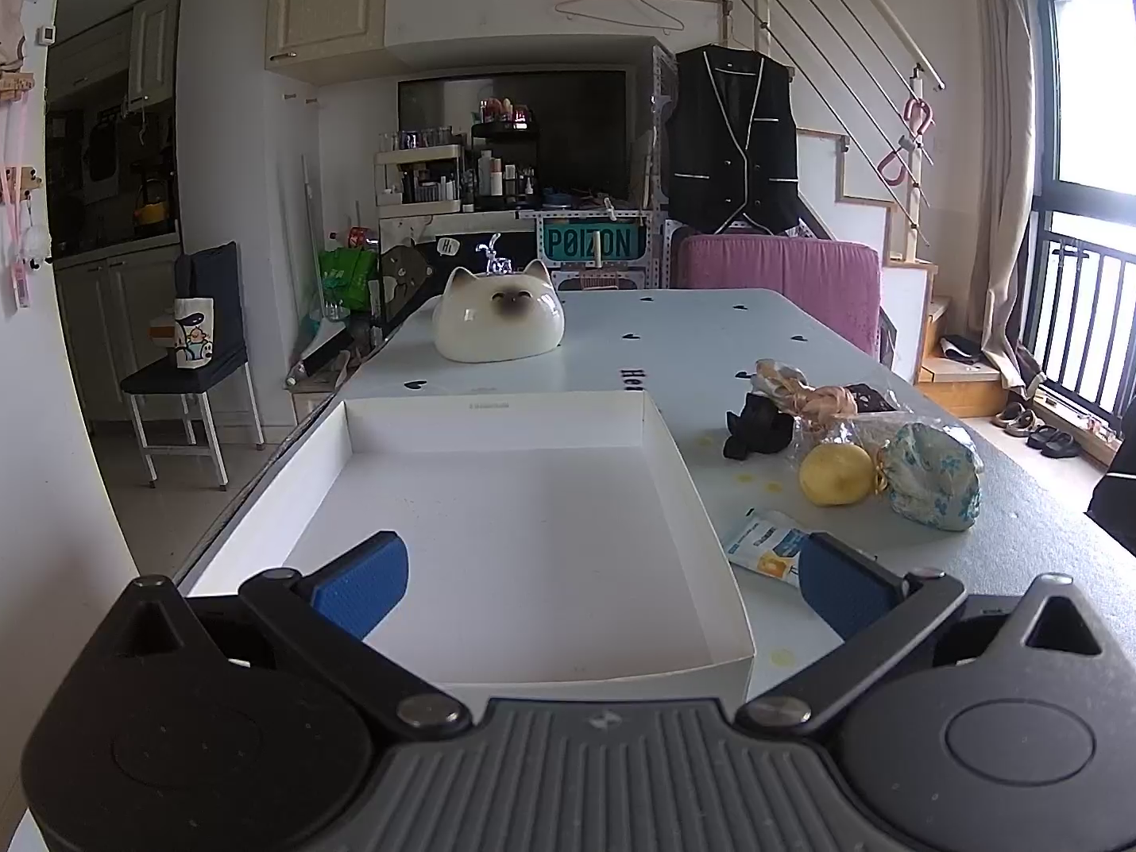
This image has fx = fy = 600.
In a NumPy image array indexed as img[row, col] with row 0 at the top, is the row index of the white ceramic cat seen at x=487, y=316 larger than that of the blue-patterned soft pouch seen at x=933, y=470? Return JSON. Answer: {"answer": "no"}
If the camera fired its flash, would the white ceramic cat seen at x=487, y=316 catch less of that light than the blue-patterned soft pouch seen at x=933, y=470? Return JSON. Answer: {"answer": "yes"}
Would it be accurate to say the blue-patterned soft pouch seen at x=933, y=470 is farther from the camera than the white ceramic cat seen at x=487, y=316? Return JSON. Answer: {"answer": "no"}
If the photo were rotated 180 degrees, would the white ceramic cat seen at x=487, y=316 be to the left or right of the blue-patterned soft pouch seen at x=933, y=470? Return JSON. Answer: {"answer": "right"}
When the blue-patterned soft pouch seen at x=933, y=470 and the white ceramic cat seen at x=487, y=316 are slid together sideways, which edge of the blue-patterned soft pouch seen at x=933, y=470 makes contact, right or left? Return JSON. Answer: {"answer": "left"}
